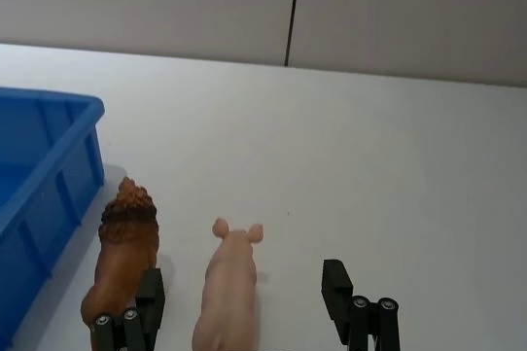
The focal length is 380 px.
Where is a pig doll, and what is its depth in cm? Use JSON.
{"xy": [226, 330], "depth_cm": 18.5}
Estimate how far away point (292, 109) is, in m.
0.437
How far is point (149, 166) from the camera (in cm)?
35.1
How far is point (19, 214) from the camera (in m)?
0.204
